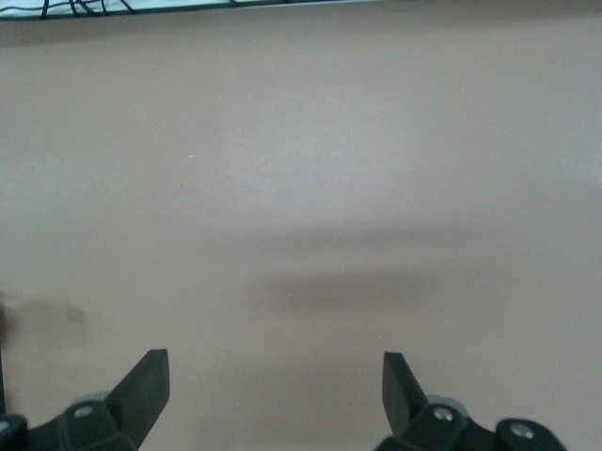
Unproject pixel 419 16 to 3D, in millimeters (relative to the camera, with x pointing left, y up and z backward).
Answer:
(-166, 303, -519)

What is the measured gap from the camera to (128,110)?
0.552 metres

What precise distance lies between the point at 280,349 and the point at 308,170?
0.932 feet

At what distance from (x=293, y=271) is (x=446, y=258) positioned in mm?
234

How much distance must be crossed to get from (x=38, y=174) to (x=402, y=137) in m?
0.567

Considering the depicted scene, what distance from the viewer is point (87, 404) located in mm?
109

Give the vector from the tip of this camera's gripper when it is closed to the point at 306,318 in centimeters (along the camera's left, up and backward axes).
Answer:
(-1.5, -8.5, -40.7)

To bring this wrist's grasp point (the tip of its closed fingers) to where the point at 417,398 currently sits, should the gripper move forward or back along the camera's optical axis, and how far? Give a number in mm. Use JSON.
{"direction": "back", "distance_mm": 49}

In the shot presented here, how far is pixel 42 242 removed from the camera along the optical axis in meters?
0.580

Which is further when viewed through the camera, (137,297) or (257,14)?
(137,297)

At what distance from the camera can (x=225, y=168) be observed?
55.4 cm

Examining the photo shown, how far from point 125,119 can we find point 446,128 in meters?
0.483

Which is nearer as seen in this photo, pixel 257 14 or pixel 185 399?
pixel 257 14

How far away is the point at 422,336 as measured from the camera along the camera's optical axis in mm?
565

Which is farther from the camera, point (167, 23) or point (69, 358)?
point (69, 358)

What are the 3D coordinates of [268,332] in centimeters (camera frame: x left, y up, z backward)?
(5.5, -16.7, -57.6)

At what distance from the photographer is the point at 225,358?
0.584 meters

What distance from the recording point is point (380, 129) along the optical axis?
0.537m

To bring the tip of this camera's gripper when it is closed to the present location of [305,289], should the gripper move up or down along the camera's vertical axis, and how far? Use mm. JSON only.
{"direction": "down", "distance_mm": 38}

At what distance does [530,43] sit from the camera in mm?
515

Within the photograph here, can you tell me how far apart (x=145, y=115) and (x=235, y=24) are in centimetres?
19.1

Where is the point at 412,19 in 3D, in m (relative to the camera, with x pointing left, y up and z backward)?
(-0.157, 0.299, -0.519)

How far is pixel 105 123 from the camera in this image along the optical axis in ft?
1.823

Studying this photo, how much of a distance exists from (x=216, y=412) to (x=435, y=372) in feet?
1.182

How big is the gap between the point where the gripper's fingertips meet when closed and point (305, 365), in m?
0.445
